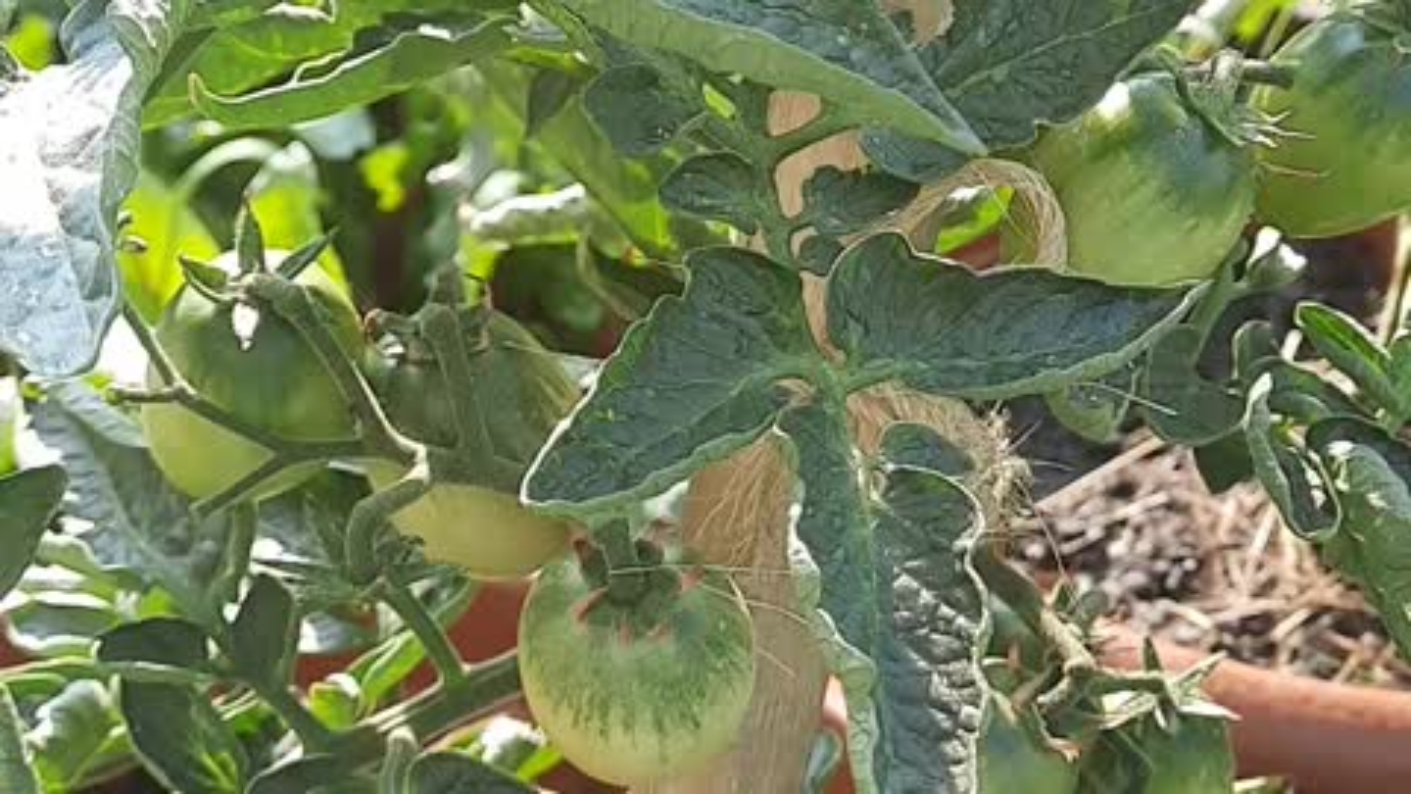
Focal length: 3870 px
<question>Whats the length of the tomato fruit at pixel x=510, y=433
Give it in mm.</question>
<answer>53 millimeters</answer>
